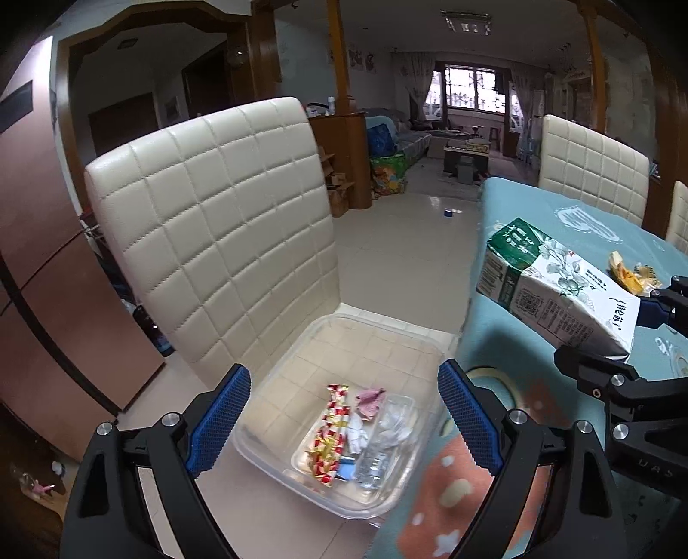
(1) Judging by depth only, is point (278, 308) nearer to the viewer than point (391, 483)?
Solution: No.
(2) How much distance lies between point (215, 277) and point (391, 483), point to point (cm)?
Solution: 41.2 cm.
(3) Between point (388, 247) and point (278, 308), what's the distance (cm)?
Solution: 137.0 cm.
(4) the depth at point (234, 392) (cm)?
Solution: 9.5 cm.
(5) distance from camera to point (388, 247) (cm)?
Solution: 174.7 cm.
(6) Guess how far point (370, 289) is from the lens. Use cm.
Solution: 143.7 cm.
